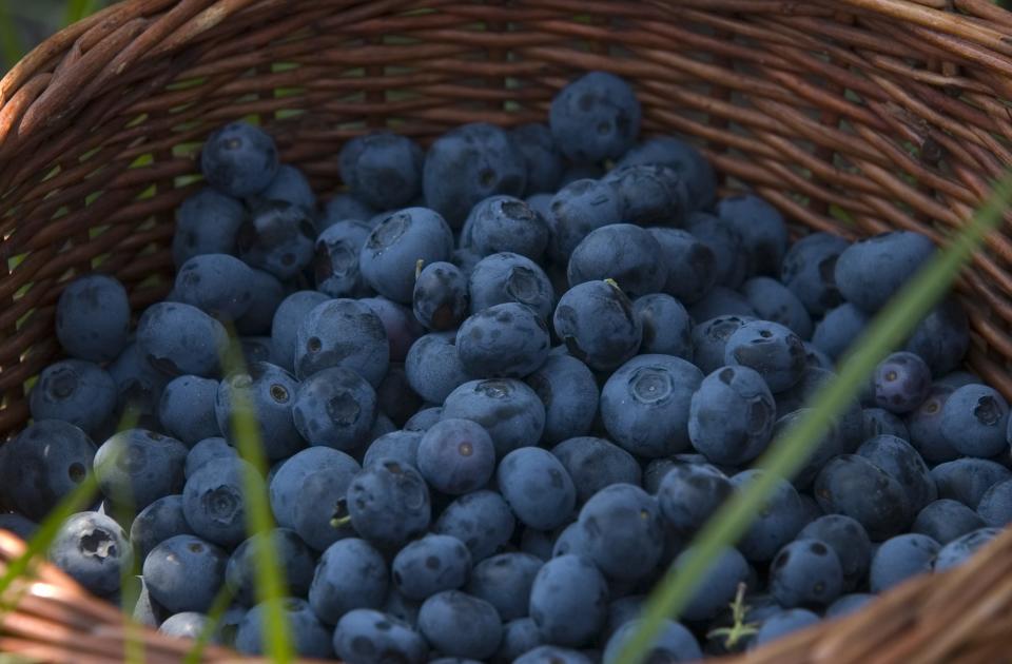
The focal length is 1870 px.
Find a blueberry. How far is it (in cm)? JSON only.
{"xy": [471, 170], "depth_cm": 27.1}
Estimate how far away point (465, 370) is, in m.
0.24
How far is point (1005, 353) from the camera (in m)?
0.25
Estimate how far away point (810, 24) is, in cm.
26.3
